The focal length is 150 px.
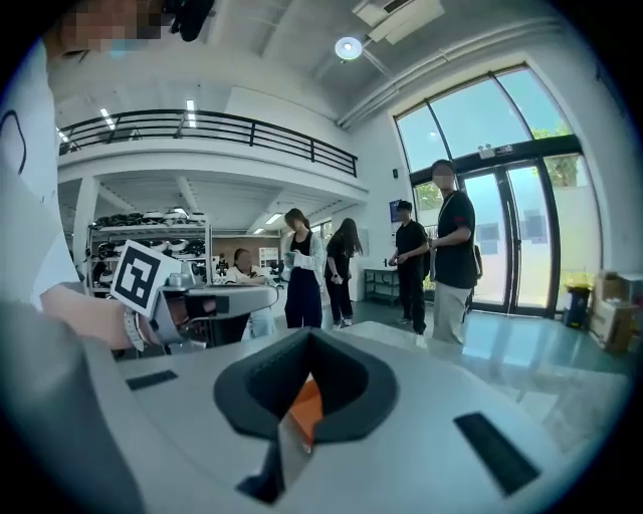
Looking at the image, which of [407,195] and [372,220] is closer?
[407,195]

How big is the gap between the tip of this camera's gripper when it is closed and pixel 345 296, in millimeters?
2192

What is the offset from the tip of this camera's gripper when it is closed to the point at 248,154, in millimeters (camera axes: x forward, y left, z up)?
(1820, 989, 1605)

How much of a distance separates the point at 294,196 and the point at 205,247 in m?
2.40

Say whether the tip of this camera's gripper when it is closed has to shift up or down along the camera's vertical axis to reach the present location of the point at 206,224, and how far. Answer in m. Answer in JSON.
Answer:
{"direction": "up", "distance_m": 0.493}

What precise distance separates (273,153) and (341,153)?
1850 mm

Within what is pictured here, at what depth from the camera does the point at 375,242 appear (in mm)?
3248

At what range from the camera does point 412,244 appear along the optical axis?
5.463 ft

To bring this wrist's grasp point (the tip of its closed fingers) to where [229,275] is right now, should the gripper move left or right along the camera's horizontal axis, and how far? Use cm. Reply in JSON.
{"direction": "left", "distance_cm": 89.0}

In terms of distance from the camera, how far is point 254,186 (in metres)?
2.79

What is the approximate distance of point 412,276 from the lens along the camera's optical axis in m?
1.68

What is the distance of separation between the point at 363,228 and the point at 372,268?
3.199 ft

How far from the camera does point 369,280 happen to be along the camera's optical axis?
3260 millimetres

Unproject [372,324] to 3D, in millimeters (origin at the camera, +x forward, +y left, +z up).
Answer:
(674, -280, -333)

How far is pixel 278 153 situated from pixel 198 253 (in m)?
2.18

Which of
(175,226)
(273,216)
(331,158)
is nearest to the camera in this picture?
(175,226)

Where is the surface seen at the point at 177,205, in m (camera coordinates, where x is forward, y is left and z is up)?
(2.810, 3.321, 1.243)

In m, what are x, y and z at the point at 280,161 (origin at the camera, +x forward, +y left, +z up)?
(2.209, 0.553, 1.565)

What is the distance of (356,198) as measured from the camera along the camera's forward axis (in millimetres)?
3158

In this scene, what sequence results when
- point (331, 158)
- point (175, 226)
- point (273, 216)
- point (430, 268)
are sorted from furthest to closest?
point (273, 216)
point (331, 158)
point (430, 268)
point (175, 226)

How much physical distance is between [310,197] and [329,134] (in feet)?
5.57

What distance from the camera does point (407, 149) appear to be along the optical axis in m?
2.60

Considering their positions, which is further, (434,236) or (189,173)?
(434,236)

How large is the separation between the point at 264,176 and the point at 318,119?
8.165 feet

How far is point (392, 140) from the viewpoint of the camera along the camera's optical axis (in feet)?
8.54

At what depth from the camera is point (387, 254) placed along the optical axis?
3018 mm
